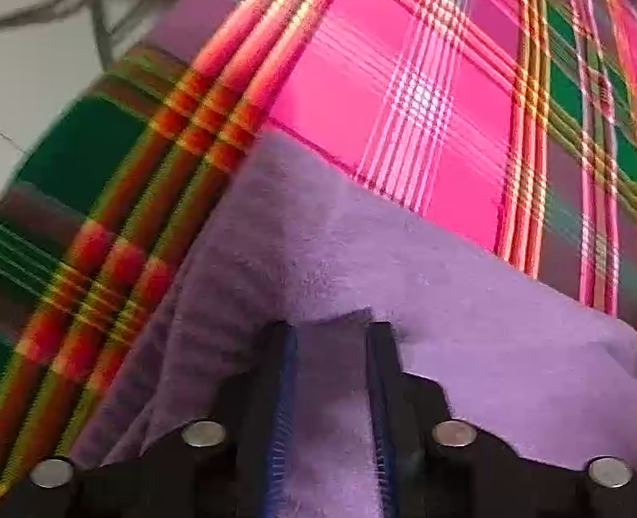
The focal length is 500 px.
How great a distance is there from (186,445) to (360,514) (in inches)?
2.79

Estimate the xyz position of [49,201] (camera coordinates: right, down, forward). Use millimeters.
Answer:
(-75, -14, 126)

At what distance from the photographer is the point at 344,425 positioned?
0.134 meters

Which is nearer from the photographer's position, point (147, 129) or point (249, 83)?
point (147, 129)

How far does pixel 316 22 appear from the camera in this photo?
192 millimetres

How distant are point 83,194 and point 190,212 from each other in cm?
3.3

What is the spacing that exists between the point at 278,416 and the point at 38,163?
9.9cm

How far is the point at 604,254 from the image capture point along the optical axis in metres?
0.261

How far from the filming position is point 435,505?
0.076 meters

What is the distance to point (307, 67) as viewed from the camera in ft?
0.600

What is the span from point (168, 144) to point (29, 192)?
0.046 m

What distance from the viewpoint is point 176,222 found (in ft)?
0.471

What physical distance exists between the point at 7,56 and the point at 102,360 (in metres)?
0.910

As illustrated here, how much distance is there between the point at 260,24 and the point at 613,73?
12.79 inches

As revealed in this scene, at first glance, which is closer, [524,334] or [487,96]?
[524,334]

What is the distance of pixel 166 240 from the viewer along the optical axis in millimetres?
141

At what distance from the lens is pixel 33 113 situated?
76.7cm

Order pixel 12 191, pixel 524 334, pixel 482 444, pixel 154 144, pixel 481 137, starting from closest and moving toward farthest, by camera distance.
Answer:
pixel 482 444, pixel 12 191, pixel 154 144, pixel 524 334, pixel 481 137

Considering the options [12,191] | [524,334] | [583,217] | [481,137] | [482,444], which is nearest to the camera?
[482,444]

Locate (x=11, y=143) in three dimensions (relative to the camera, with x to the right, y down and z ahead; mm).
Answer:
(-532, -184, 740)

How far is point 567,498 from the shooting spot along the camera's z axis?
2.82 inches

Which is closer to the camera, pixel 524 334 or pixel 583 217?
pixel 524 334

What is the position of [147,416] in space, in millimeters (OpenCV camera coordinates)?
(-44, 41, 121)
